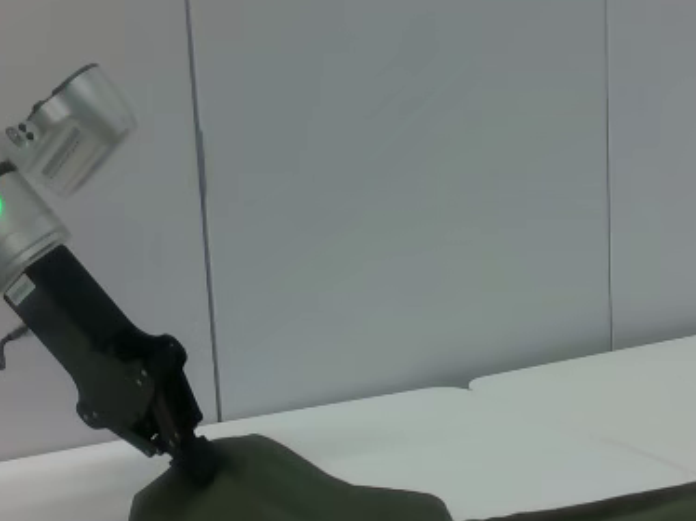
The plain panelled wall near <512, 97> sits 985 millimeters from the camera.
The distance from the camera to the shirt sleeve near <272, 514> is 652 millimeters.
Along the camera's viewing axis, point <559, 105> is 1007 millimeters out.
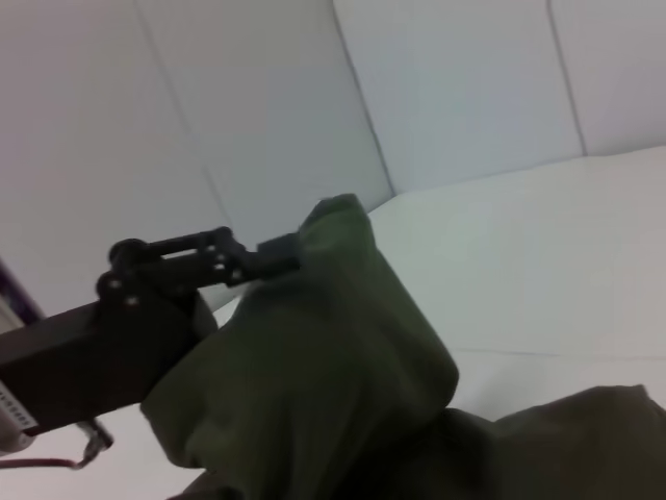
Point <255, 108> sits 1089 millimeters from the camera.
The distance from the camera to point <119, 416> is 728 millimeters.
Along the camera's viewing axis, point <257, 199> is 1084 millimeters out.
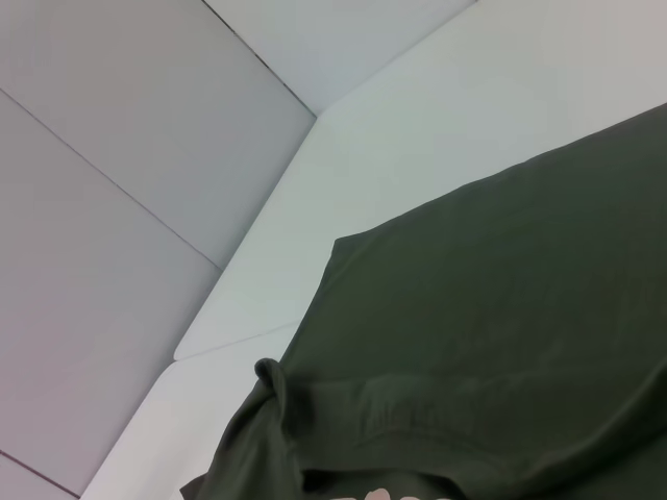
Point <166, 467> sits 691 millimeters from the camera.
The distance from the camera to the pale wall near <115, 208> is 959 millimeters.
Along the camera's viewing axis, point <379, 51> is 1099 millimeters out.
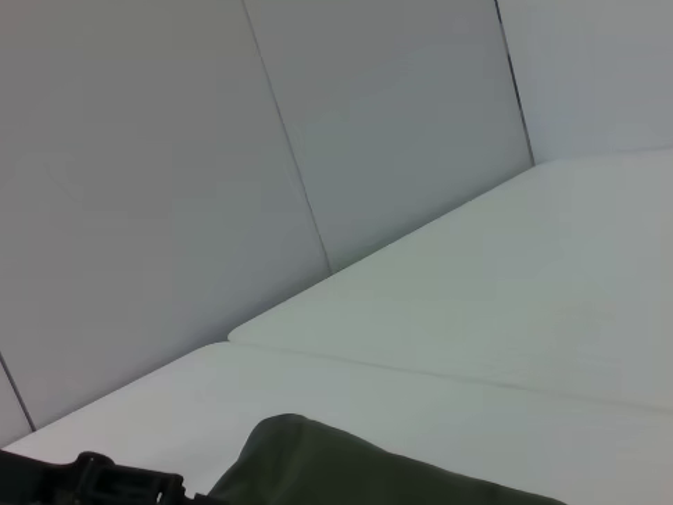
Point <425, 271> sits 925 millimeters from the camera.
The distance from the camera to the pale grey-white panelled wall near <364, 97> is 1073 millimeters.
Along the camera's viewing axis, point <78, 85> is 857 millimeters out.
